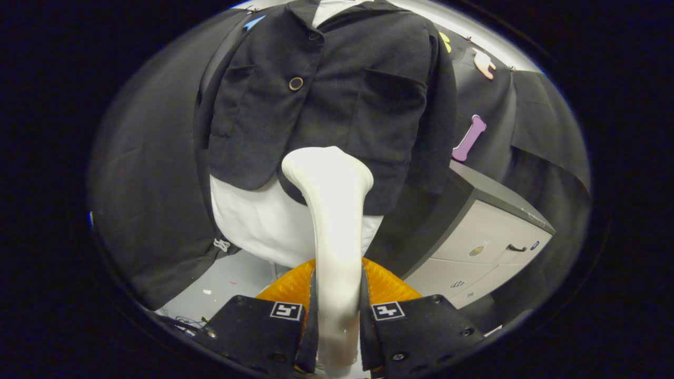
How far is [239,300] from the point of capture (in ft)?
0.197

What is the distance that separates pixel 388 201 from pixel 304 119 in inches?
7.34

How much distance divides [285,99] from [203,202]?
3.535 ft

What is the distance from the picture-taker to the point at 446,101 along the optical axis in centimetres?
20.0

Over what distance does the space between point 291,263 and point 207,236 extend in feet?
3.863

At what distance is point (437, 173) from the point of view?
0.245m

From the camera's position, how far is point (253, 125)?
21.7cm

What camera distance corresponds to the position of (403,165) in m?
0.231

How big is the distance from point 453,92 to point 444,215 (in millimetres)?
241

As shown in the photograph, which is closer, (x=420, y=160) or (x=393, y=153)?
(x=393, y=153)

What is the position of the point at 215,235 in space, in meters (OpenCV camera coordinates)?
(-1.003, 0.352, 1.069)

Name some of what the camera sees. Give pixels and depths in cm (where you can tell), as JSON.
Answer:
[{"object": "white garment steamer", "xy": [331, 221], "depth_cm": 12.6}, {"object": "grey-topped cabinet", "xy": [490, 231]}, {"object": "brown button", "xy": [295, 83], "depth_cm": 19.1}, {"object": "pale floor", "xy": [221, 284], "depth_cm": 88.0}, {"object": "dark jacket", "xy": [326, 100], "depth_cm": 20.4}, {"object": "white mannequin torso", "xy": [253, 221], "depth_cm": 28.2}]

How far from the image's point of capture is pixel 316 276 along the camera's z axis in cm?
10.9

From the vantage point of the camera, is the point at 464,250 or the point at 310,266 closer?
the point at 310,266

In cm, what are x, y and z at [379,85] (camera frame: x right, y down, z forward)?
(5.2, -17.5, 18.6)

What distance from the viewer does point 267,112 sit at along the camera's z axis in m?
0.210

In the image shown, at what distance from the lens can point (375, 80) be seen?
0.604ft

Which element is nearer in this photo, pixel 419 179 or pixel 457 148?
pixel 419 179
